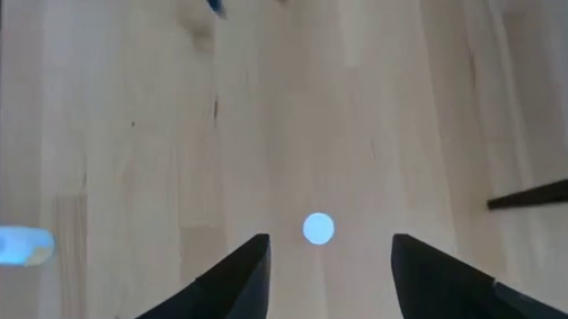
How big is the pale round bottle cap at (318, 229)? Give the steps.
True size ~ 3.4 cm
Endpoints: (318, 212), (318, 245)
Size in pixels = 245 - 212 = 33 px
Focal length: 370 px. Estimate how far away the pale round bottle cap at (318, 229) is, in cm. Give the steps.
Depth = focal length * true size / size in pixels = 370 * 3.4 / 33 = 38.1 cm
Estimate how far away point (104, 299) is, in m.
0.36
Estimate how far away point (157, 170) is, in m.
0.38
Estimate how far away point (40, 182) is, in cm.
37.7
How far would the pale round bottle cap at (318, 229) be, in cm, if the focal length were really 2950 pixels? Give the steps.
Depth = focal length * true size / size in pixels = 2950 * 3.4 / 33 = 303.9 cm
